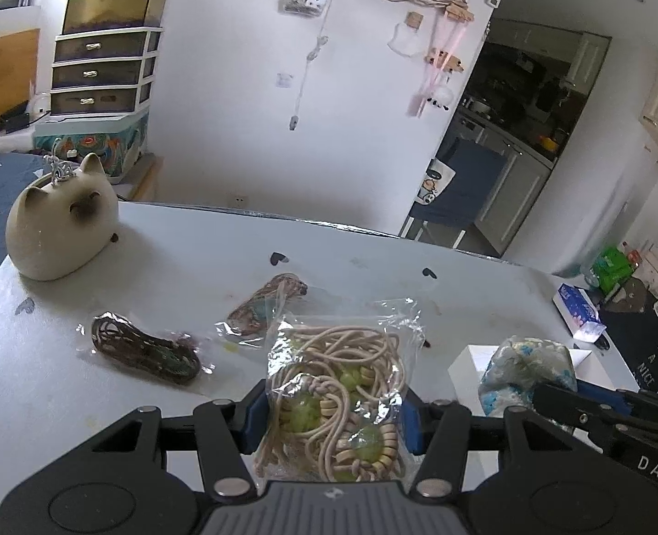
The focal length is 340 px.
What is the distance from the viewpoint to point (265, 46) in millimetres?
1014

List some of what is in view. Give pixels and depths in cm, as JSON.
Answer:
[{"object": "white table", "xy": [150, 257], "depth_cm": 41.7}]

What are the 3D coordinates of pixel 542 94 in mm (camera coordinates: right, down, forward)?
(1902, -1636, 2376)

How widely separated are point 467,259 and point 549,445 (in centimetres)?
63.7

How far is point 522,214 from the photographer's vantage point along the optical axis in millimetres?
2137

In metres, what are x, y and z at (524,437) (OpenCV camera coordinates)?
(0.051, 0.042, 0.070)

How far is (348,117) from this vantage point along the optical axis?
123.7cm

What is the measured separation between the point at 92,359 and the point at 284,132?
3.734 feet

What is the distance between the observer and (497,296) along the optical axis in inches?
23.19

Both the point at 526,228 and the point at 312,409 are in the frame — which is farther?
the point at 526,228

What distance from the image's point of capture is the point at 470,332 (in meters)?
0.483

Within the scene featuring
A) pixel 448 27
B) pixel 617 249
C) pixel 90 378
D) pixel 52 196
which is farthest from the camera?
pixel 617 249

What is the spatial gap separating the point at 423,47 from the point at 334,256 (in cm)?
103.8

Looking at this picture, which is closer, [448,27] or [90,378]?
[90,378]

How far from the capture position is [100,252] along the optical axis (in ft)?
1.301

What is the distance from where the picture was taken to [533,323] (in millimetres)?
557

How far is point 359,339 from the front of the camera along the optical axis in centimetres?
14.8

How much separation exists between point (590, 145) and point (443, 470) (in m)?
2.306
